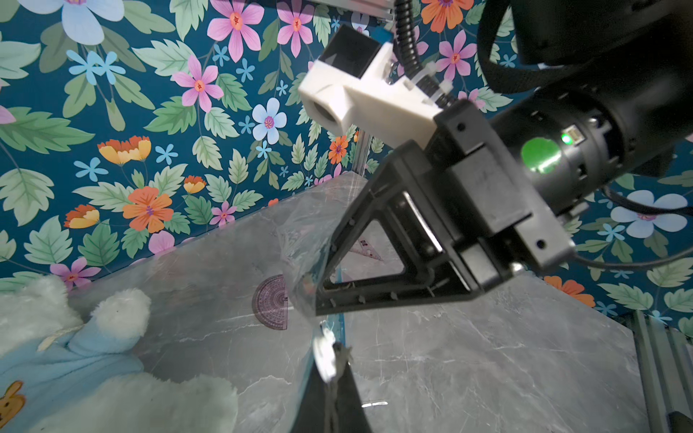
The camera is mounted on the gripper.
distance camera to the white snap at pixel <323, 351> (centimeters) = 8.5
depth reading for the surface at <542, 365> (centimeters) = 39.2
closest between the surface at <327, 370> and the surface at <309, 210> = surface at <327, 370>
distance to the surface at <120, 271> minus distance to the surface at <290, 366> (centimeters) = 7.9
camera range to the surface at <70, 136> (centimeters) = 30.8
the surface at <338, 374> depth from viewpoint (centimeters) = 7.6
3D dist the surface at <338, 374> to the surface at <120, 271> (centimeters) = 50.0
